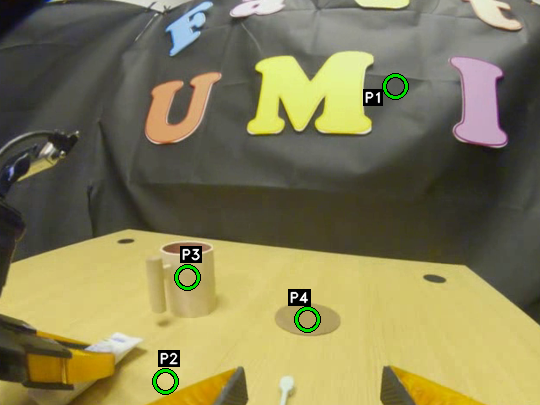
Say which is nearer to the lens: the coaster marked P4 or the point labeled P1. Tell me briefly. The coaster marked P4 is closer.
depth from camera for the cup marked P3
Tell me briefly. Depth: 324 millimeters.
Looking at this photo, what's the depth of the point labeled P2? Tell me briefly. Depth: 196 millimeters.
